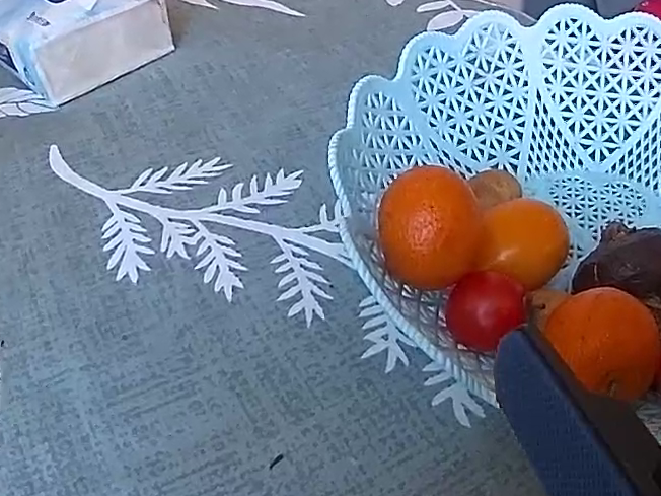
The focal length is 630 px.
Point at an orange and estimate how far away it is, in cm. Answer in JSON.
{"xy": [430, 221], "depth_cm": 18.1}
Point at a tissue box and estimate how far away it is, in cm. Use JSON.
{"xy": [63, 47], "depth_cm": 34.0}
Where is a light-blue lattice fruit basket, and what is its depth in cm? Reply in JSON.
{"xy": [609, 121], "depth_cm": 25.9}
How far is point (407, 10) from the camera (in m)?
0.411
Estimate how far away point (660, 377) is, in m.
0.144
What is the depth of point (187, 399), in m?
0.197
